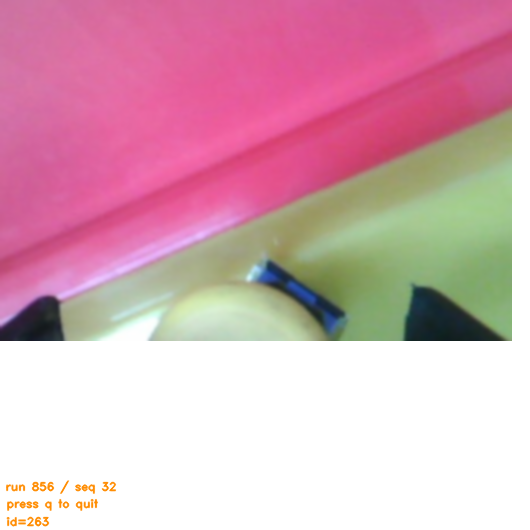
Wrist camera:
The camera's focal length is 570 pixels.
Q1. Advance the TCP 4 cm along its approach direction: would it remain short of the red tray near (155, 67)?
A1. Yes.

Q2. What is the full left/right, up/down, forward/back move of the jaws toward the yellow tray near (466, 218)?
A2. The fingertips need to go 6.7 cm right, 0.1 cm up and 5.8 cm forward.

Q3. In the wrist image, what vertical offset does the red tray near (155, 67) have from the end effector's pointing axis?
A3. 3.9 cm up in the wrist view.

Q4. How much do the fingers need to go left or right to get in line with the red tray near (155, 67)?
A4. It's 3.0 cm left.

